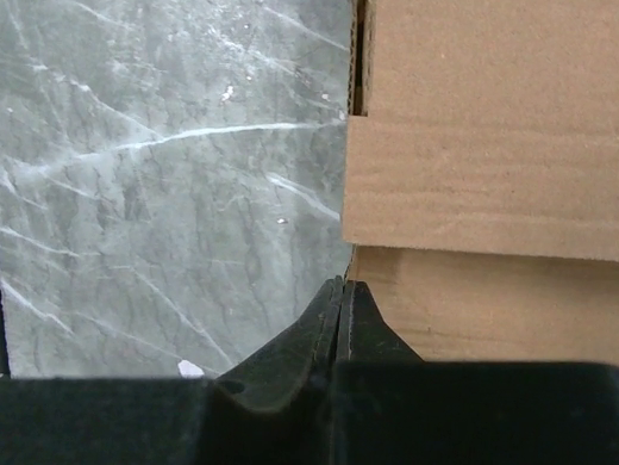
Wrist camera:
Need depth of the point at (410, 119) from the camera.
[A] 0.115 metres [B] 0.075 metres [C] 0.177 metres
A
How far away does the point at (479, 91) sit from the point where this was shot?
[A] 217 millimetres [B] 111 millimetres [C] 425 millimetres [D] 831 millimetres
B
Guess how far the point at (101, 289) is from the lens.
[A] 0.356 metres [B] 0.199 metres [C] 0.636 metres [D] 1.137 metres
B
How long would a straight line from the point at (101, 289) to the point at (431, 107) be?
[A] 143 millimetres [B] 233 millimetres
A
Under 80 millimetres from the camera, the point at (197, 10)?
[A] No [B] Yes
A
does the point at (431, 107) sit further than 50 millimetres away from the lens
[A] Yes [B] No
A
